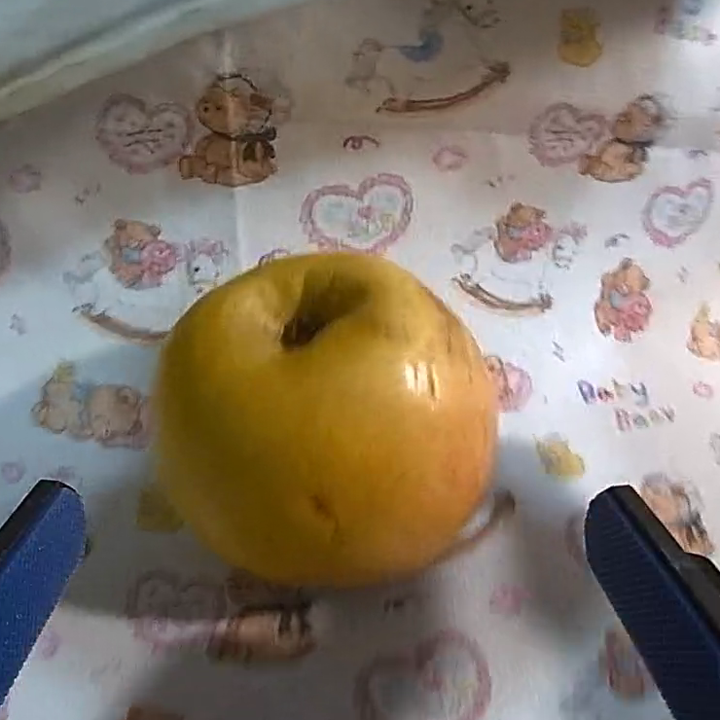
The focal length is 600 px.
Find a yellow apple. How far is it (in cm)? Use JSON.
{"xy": [325, 419], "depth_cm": 11.6}
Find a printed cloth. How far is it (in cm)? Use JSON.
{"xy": [432, 171], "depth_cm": 18.3}
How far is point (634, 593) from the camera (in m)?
0.09
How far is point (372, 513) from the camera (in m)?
0.12
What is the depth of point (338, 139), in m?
0.17
